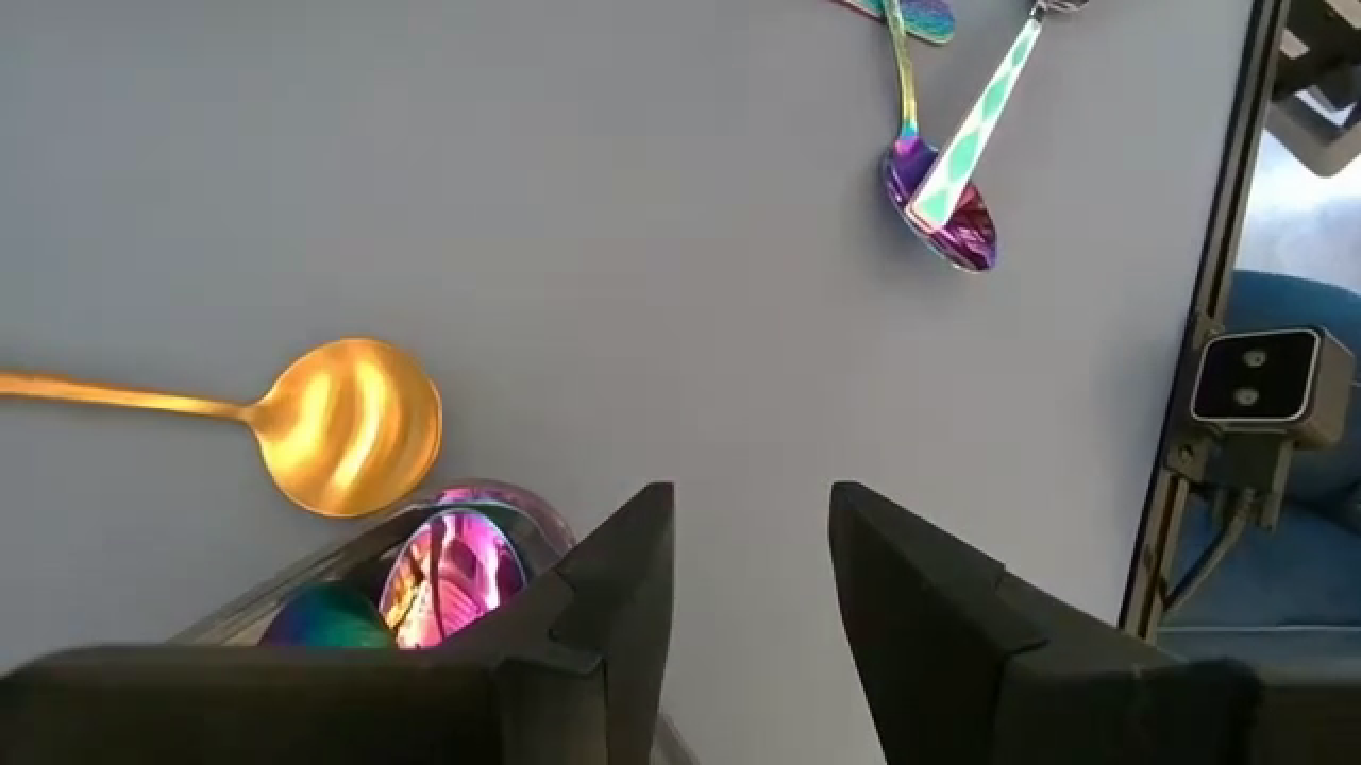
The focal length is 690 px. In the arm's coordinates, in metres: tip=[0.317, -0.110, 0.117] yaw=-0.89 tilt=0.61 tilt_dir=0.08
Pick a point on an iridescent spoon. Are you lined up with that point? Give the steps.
Iridescent spoon: pixel (962, 241)
Spot straight below the gripper: (579, 499)
Offset right in the picture ≈ 0.138 m
Offset up in the picture ≈ 0.097 m
Picture right, in the arm's axes = (cos(yaw), sin(yaw)) = (cos(-0.89), sin(-0.89)) = (0.629, -0.777)
Picture up, in the arm's axes = (-sin(yaw), cos(yaw)) = (0.777, 0.629)
Move = offset right * picture right + offset up * picture up = 0.138 * (0.629, -0.777) + 0.097 * (0.777, 0.629) = (0.162, -0.046) m
New position = tip + move = (0.317, -0.110) + (0.162, -0.046) = (0.479, -0.156) m
Distance to move = sqrt(0.162^2 + (-0.046)^2) = 0.168 m
Lined up (within 0.02 m)? 0.168 >= 0.02, so no
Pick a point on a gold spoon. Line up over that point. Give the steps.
Gold spoon: pixel (347, 417)
Spot straight below the gripper: (579, 499)
Offset right in the picture ≈ -0.068 m
Offset up in the picture ≈ 0.023 m
Picture right, in the arm's axes = (cos(yaw), sin(yaw)) = (cos(-0.89), sin(-0.89)) = (0.629, -0.777)
Picture up, in the arm's axes = (-sin(yaw), cos(yaw)) = (0.777, 0.629)
Move = offset right * picture right + offset up * picture up = -0.068 * (0.629, -0.777) + 0.023 * (0.777, 0.629) = (-0.025, 0.067) m
New position = tip + move = (0.317, -0.110) + (-0.025, 0.067) = (0.292, -0.043) m
Distance to move = sqrt((-0.025)^2 + 0.067^2) = 0.072 m
Lined up before moving (within 0.02 m)? 0.072 >= 0.02, so no
